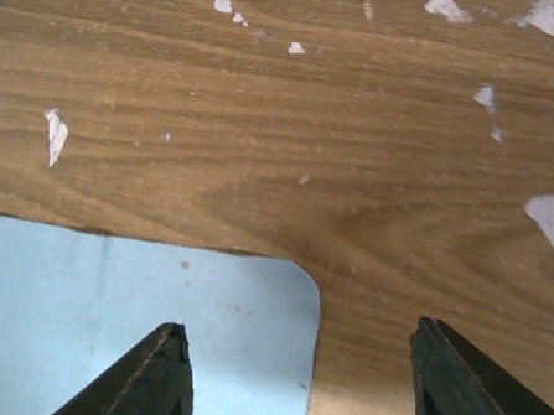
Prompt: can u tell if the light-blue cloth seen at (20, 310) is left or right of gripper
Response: left

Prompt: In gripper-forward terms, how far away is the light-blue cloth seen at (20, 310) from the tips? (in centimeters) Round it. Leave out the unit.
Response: 3

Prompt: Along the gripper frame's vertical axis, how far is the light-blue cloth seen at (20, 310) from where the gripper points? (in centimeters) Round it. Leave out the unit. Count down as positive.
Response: 2

